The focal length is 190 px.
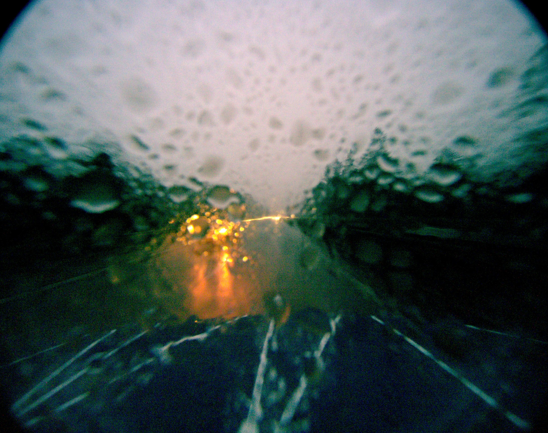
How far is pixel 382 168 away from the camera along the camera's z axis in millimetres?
54545

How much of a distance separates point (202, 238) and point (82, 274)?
16.8ft

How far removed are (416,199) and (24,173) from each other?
62741 mm

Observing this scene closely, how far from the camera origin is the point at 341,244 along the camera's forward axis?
920 cm

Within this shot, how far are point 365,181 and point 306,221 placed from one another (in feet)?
143

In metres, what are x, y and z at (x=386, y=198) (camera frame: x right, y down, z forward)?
(32.81, -6.09, 56.83)

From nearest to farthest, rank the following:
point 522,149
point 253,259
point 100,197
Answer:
point 253,259 < point 522,149 < point 100,197

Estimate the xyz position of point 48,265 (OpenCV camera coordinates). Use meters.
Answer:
(-9.29, 1.93, 7.89)

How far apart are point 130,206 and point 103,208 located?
12.7 ft

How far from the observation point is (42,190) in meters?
23.6

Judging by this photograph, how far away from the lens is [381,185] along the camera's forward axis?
54.1m

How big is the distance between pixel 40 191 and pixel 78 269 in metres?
31.0

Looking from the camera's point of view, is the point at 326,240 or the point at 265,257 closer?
the point at 265,257

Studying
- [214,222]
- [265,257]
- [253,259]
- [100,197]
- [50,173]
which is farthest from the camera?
[100,197]

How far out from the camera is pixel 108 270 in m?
6.62

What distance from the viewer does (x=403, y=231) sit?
20.0 ft

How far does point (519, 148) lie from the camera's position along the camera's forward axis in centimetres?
2309

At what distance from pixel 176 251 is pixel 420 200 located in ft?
154

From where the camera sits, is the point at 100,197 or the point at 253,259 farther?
the point at 100,197

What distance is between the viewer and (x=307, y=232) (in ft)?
51.6

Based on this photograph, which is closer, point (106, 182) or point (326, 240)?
point (326, 240)

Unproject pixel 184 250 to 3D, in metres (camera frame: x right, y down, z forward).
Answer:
(-4.95, 1.74, 10.48)

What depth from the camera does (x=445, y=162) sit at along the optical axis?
62510 millimetres
